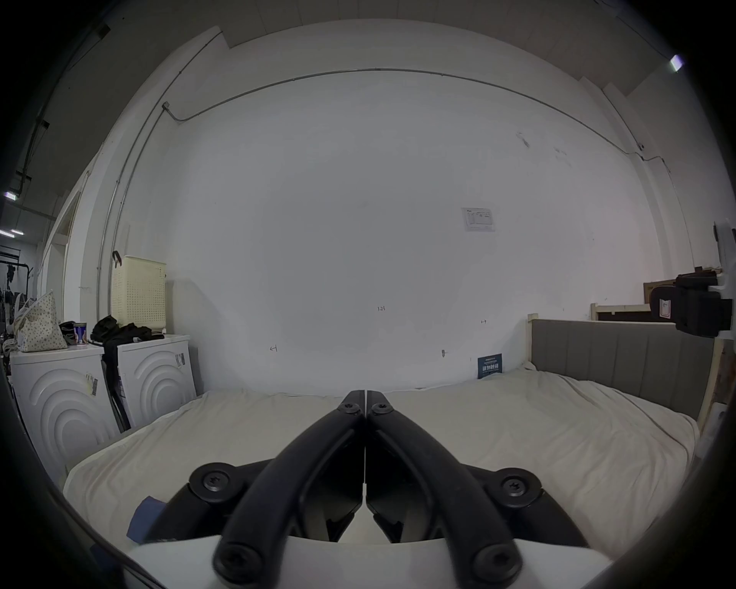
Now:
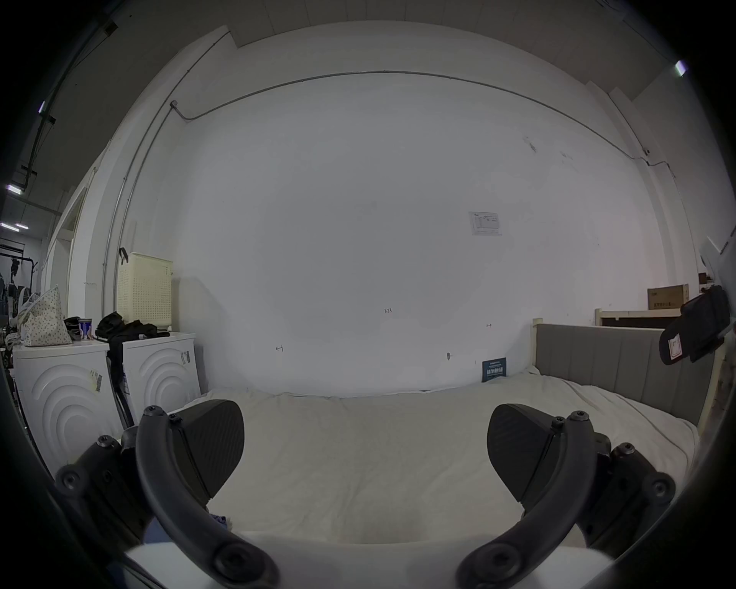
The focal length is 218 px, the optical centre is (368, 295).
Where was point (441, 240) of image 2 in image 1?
[433, 237]
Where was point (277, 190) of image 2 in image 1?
[269, 189]
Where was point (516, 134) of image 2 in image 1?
[509, 130]
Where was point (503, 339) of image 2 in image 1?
[498, 335]
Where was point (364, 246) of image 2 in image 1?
[356, 244]
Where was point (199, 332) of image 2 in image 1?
[193, 334]
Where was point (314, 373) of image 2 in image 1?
[309, 373]
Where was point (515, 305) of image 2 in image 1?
[510, 301]
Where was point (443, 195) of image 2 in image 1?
[435, 192]
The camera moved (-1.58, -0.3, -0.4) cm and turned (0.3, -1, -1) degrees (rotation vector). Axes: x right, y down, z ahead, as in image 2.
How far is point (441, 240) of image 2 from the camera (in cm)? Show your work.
Match in image 1: (433, 237)
Lens distortion: small
Without the rotation = (433, 237) rotated by (-0.3, 1, 1) degrees = (438, 239)
Shift in x = 438 - 441 = -3 px, too small to triangulate
Estimated depth ≈ 110.6 cm
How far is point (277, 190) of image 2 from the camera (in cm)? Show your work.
Match in image 1: (269, 189)
Lens distortion: too large to triangulate
Estimated depth ≈ 112.7 cm
